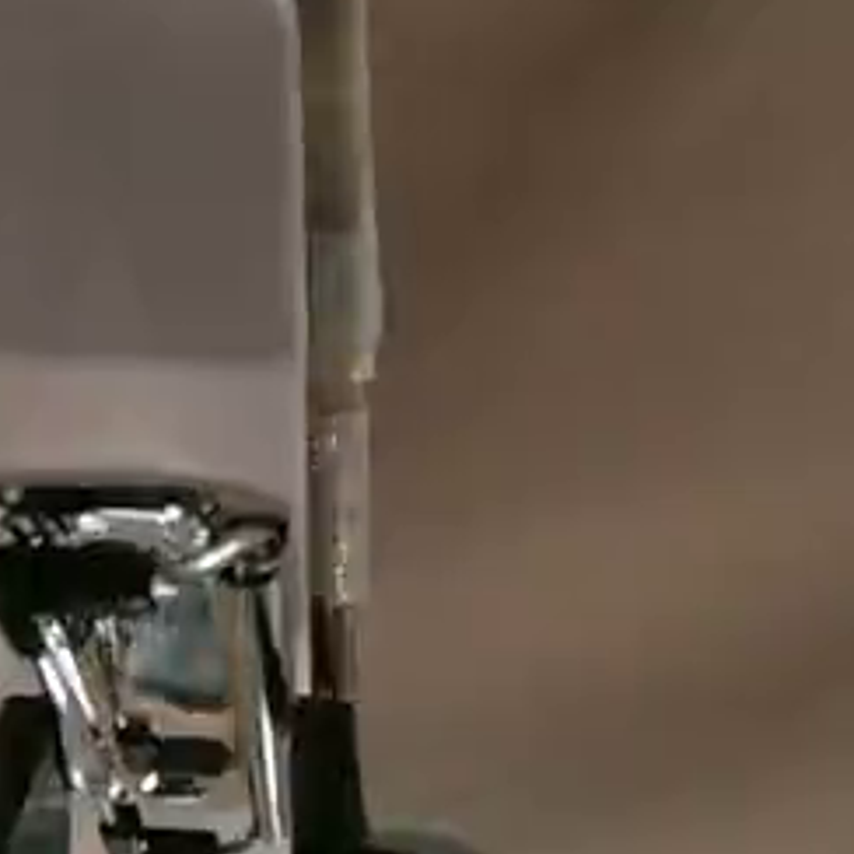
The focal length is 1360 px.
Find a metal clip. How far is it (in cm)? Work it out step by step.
Pixel: (134, 589)
Edges: (40, 675), (285, 675)
Apparent span = 285 - 40 = 245 px
True span ~ 2.6 cm
Distance = focal length * true span / apparent span = 1360 * 2.6 / 245 = 14.4 cm
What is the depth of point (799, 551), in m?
0.62
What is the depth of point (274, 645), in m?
0.14
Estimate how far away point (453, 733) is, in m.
0.61
